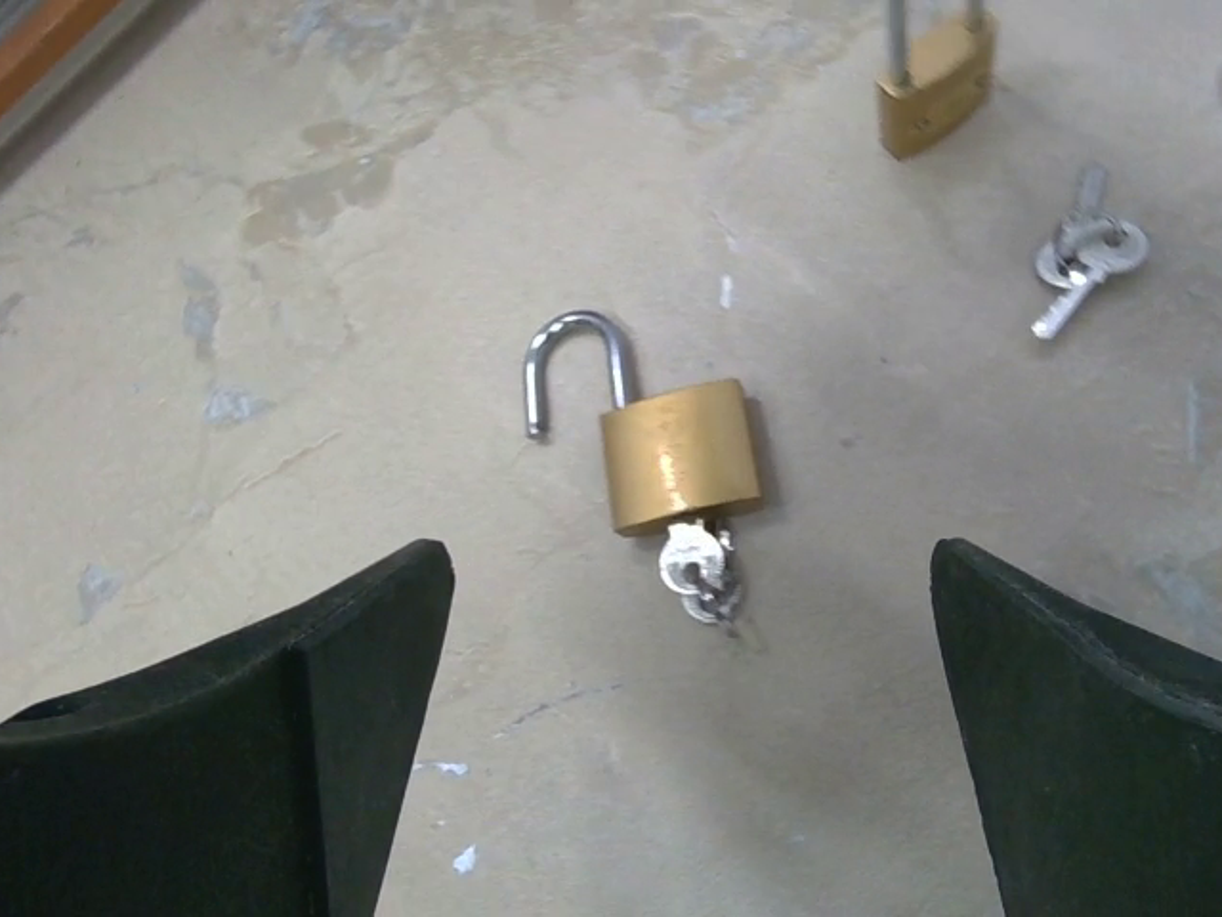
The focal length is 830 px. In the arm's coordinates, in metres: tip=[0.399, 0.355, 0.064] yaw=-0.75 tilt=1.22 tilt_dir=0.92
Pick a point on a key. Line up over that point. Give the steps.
Key: pixel (703, 570)
Where the gripper would land: (750, 600)
Offset right in the image: about -0.011 m
Offset up in the image: about 0.007 m
Image right, in the arm's axes = (cos(yaw), sin(yaw)) = (cos(-0.75), sin(-0.75)) = (0.732, -0.682)
Image up, in the arm's axes = (-sin(yaw), cos(yaw)) = (0.682, 0.732)
Move = offset right * image right + offset up * image up = -0.011 * (0.732, -0.682) + 0.007 * (0.682, 0.732) = (-0.003, 0.013) m
Goal = tip + move = (0.399, 0.355) + (-0.003, 0.013) = (0.396, 0.368) m
Length of the move = sqrt((-0.003)^2 + 0.013^2) = 0.013 m
Lined up already (within 0.02 m)? 0.013 < 0.02, so yes
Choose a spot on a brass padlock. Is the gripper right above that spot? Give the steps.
Brass padlock: pixel (682, 455)
Where the gripper would land: (750, 600)
Offset right in the image: about -0.012 m
Offset up in the image: about 0.032 m
Image right, in the arm's axes = (cos(yaw), sin(yaw)) = (cos(-0.75), sin(-0.75)) = (0.732, -0.682)
Image up, in the arm's axes = (-sin(yaw), cos(yaw)) = (0.682, 0.732)
Move = offset right * image right + offset up * image up = -0.012 * (0.732, -0.682) + 0.032 * (0.682, 0.732) = (0.013, 0.032) m
Goal = tip + move = (0.399, 0.355) + (0.013, 0.032) = (0.412, 0.387) m
Length of the move = sqrt(0.013^2 + 0.032^2) = 0.035 m
Lined up (within 0.02 m)? 0.035 >= 0.02, so no
